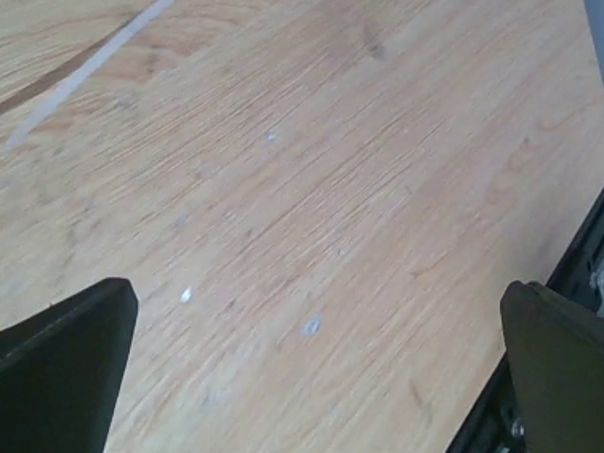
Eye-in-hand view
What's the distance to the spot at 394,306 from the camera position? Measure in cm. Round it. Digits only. 40
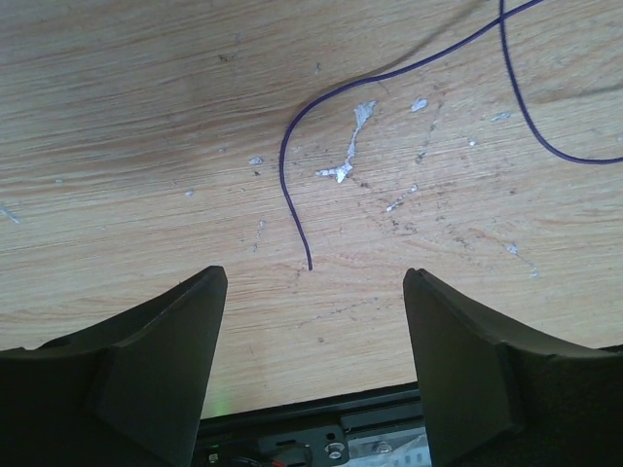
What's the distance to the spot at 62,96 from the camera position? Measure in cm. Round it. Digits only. 15
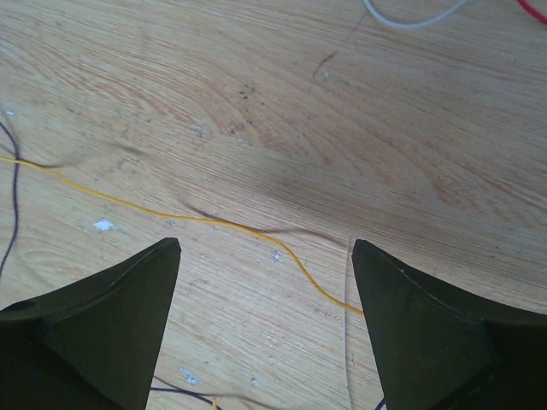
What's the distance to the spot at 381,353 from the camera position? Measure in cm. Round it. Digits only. 11
